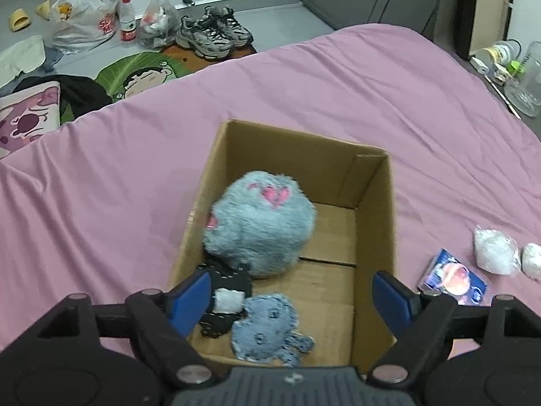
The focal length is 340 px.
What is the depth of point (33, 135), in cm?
71.1
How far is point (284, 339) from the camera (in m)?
0.265
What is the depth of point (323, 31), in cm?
144.5
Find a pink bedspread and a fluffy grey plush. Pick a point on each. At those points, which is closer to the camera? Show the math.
Pink bedspread: pixel (87, 209), depth ~ 29.9 cm
Fluffy grey plush: pixel (262, 222), depth ~ 26.4 cm
Depths: 26.4 < 29.9
Closer: fluffy grey plush
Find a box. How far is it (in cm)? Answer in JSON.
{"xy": [344, 179], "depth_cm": 32.7}
